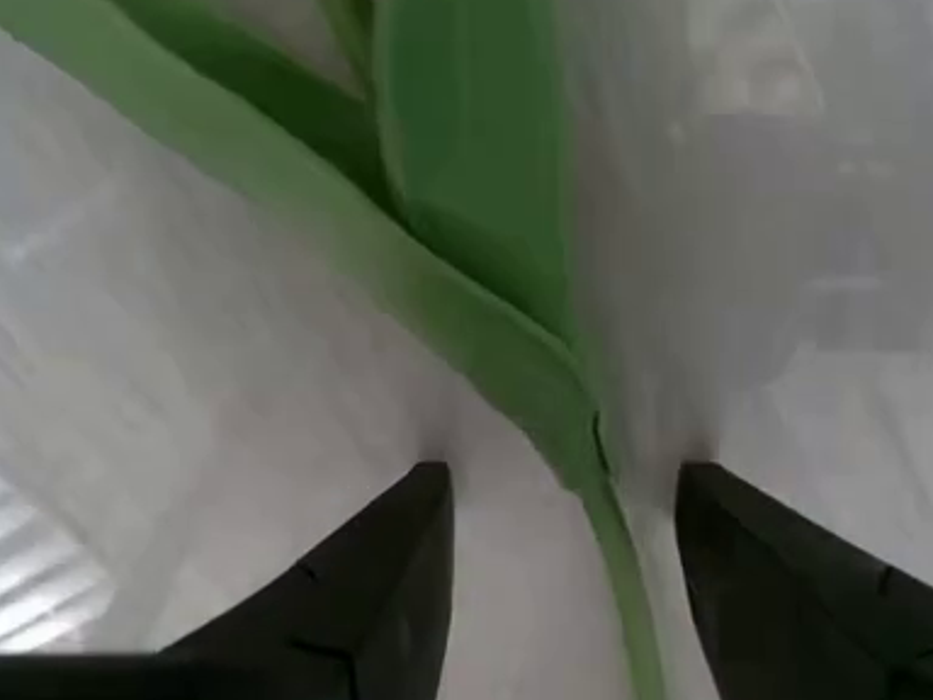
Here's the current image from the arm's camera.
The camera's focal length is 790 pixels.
1. Give me the in-plane correction for aiming the gripper at the green stem at x=625, y=586. (Unit: cm) A rough figure will do.
right 1 cm, then down 1 cm
